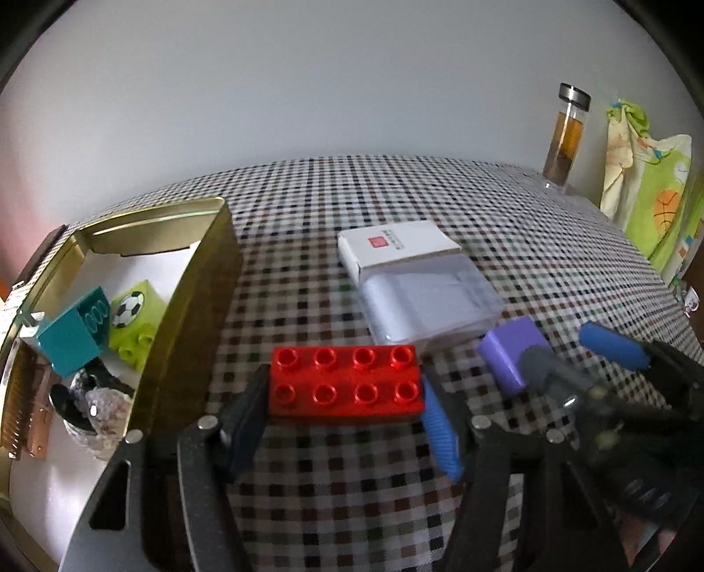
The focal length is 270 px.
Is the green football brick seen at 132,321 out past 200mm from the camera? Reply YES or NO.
NO

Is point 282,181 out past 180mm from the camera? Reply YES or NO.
YES

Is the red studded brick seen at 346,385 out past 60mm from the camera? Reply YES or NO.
YES

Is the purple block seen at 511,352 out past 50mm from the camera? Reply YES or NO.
YES

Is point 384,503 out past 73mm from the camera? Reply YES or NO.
YES

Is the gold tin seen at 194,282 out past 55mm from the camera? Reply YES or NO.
YES

